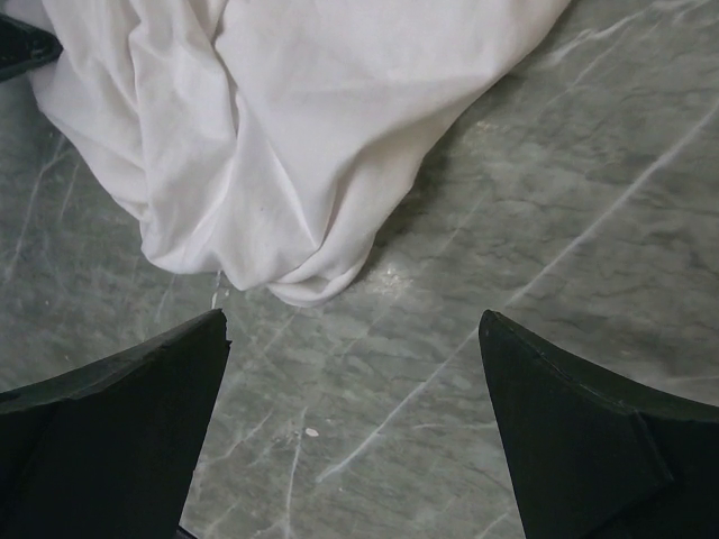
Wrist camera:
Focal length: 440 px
Between the spot at pixel (19, 54) and the spot at pixel (651, 246), the one more in the foreground is the spot at pixel (651, 246).
Between the spot at pixel (671, 148) and the spot at pixel (75, 445), the one more in the foreground is the spot at pixel (75, 445).
Between the spot at pixel (293, 404) and the spot at pixel (537, 331), the one more in the foreground is the spot at pixel (537, 331).
The range from the camera to the spot at pixel (598, 274) is 188 mm.
The spot at pixel (19, 54) and the spot at pixel (293, 404) are 252 mm apart.
